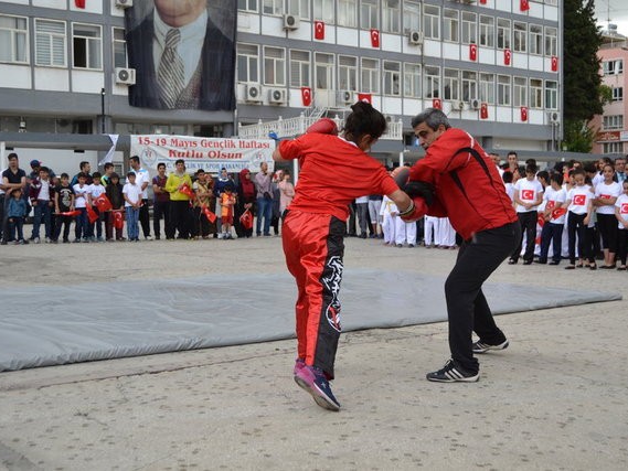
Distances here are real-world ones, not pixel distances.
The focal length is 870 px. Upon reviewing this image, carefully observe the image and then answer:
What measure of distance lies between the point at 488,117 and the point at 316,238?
46525mm

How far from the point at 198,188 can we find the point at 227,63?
18941mm

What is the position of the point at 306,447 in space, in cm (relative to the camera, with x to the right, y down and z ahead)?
(-4, 100, 409)

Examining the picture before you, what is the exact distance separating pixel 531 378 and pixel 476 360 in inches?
15.0

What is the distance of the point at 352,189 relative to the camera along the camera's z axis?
17.1ft

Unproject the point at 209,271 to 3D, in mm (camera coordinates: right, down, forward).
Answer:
(-1494, 519, 12422)

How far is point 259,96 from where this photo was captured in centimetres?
4001

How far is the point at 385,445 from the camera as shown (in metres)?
4.13

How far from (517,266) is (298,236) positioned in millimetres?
9933

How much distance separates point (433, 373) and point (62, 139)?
25414mm

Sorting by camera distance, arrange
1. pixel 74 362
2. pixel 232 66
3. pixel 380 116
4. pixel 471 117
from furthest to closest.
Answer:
pixel 471 117 → pixel 232 66 → pixel 74 362 → pixel 380 116

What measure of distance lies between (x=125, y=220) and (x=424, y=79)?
27.8 meters

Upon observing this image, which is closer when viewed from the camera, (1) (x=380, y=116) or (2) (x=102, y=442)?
(2) (x=102, y=442)

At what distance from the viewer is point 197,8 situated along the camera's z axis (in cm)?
3773

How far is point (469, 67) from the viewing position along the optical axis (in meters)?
49.2

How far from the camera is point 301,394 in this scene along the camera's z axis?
5.19 meters

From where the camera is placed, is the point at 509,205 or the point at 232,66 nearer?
the point at 509,205

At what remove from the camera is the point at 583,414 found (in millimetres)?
4741

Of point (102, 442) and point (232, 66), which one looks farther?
point (232, 66)

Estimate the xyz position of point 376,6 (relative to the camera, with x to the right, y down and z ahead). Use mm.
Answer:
(3238, -11816, 44739)

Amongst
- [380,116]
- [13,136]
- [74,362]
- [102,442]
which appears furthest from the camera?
[13,136]

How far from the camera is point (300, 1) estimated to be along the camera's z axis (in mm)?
41889

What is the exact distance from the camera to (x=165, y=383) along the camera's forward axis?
17.9 feet
